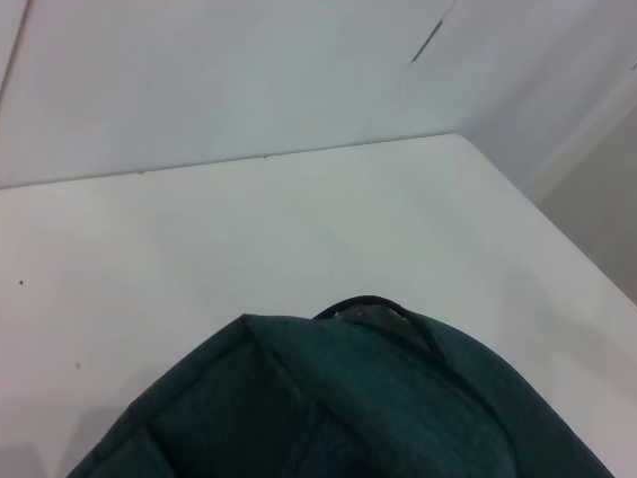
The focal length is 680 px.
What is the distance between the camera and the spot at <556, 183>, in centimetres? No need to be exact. I'd estimate 147 centimetres.
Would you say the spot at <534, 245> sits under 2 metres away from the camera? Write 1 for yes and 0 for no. 1
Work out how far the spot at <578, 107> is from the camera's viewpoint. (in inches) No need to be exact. The depth is 44 inches.
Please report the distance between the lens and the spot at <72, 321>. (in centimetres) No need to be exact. Close to 38 centimetres.
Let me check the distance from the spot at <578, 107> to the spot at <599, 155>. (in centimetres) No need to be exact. About 35 centimetres apart.
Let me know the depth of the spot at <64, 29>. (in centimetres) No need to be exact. The camera is 35 centimetres from the spot at <64, 29>.
